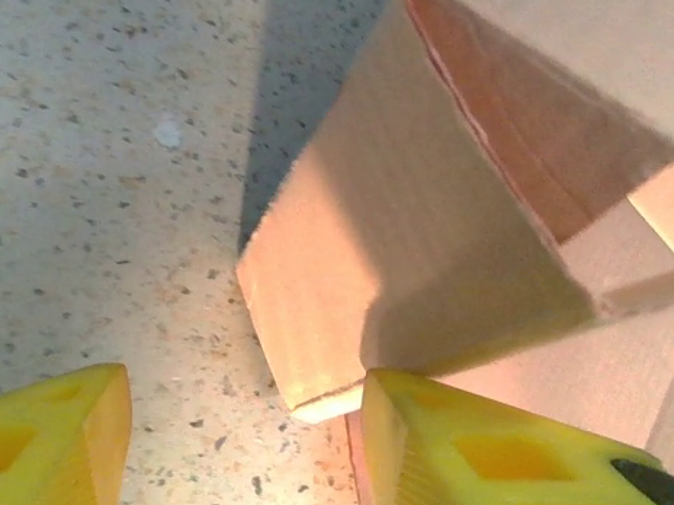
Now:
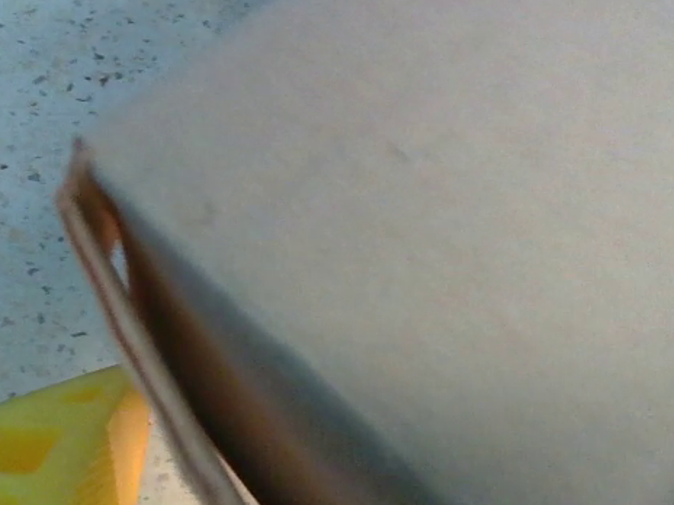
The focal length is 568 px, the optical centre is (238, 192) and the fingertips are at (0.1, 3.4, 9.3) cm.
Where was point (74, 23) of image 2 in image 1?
out of view
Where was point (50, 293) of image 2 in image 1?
[95, 225]
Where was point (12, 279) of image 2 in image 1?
[59, 211]
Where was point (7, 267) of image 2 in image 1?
[54, 201]
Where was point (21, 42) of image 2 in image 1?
out of view
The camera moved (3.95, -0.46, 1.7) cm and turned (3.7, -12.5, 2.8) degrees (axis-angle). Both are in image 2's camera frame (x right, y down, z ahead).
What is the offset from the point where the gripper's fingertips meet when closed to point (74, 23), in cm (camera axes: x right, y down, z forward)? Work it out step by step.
In image 1: out of view, so can't triangulate
Depth by eye ≈ 15.7 cm
Right of the camera = (x - centre x) * depth / focal length = (74 - 238) * 15.7 / 568 = -4.5 cm
Down from the camera = (y - centre y) * depth / focal length = (23 - 192) * 15.7 / 568 = -4.7 cm
Offset = (right, down, depth) - fingertips = (-4.5, -4.7, 15.7) - (0.1, 3.4, 9.3) = (-4.6, -8.1, 6.4) cm
Between the fingers? no
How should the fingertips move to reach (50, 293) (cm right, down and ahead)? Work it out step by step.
In image 1: (95, 225)
Lens distortion: small
Without the rotation = (95, 225) rotated by (-3.7, 12.5, -2.8) degrees = (224, 264)
Disparity in x = 224 - 50 = 174 px
Pixels from centre = 224 - 238 = -14 px
Depth = (focal length * move right - pixels from centre * move ahead) / disparity = (568 * 3.95 - (-14) * 1.7) / 174 = (2243.6 - (-23.8)) / 174 = 2267.4 / 174 = 13.0 cm
Right of the camera = (x - centre x) * depth / focal length = (50 - 238) * 13.0 / 568 = -4.3 cm
Down from the camera = (y - centre y) * depth / focal length = (293 - 192) * 13.0 / 568 = 2.3 cm
Offset = (right, down, depth) - fingertips = (-4.3, 2.3, 13.0) - (0.1, 3.4, 9.3) = (-4.4, -1.1, 3.7) cm
Between the fingers? no
